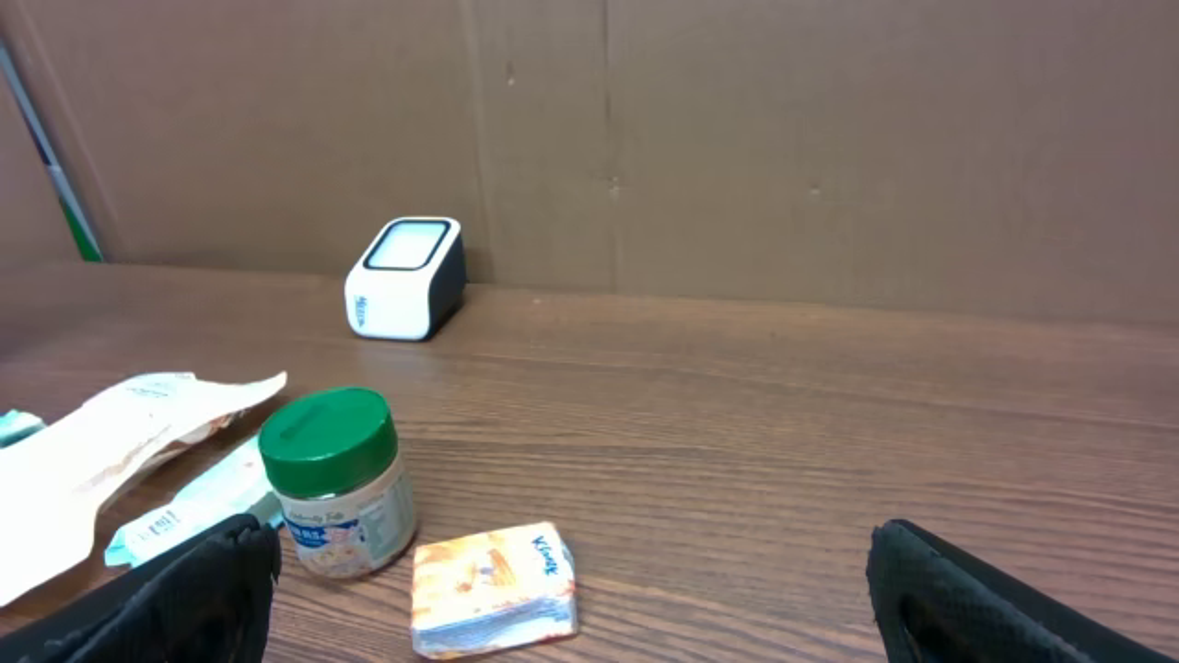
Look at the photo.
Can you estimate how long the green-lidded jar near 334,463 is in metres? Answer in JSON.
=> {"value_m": 0.101}
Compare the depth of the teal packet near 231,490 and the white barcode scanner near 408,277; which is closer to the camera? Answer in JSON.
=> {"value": "teal packet"}
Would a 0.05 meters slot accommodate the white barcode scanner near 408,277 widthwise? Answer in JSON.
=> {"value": false}
